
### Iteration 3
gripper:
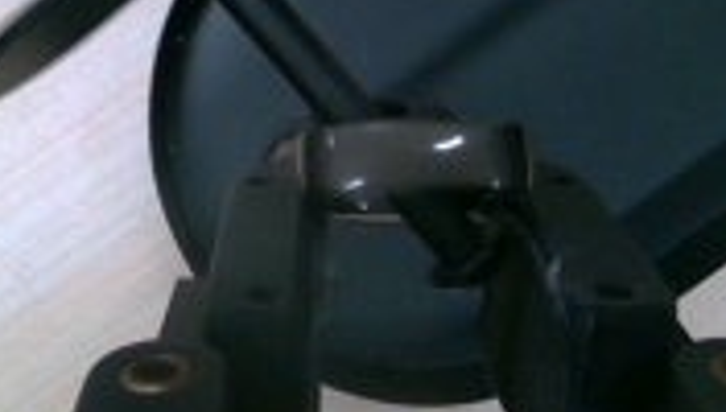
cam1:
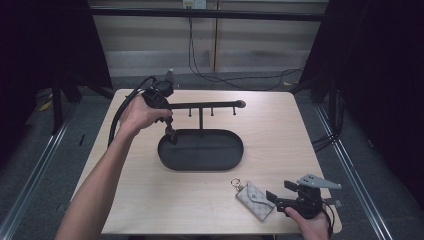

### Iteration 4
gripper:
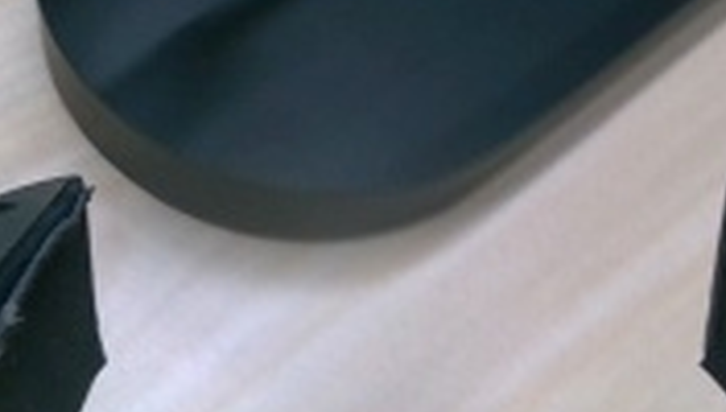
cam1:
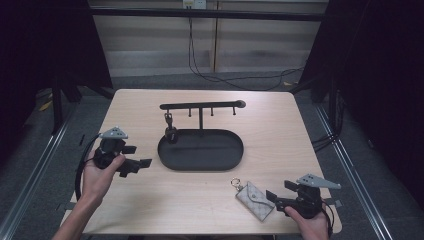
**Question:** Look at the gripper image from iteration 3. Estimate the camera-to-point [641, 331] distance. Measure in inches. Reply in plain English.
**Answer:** Point [641, 331] appears at a camera distance of 3.0 in.

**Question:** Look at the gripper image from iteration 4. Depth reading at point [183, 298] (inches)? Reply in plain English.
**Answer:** The camera is separated from point [183, 298] by 8.7 in.

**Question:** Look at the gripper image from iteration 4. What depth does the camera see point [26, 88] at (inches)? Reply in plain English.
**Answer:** Point [26, 88] has a depth from the camera of 9.4 in.

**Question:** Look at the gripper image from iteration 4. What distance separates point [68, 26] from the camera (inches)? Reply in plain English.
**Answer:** Measured from the camera, point [68, 26] is 9.7 in away.

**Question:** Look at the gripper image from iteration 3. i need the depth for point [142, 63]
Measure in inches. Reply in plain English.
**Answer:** Point [142, 63] lies at roughly 10.0 in from the camera.

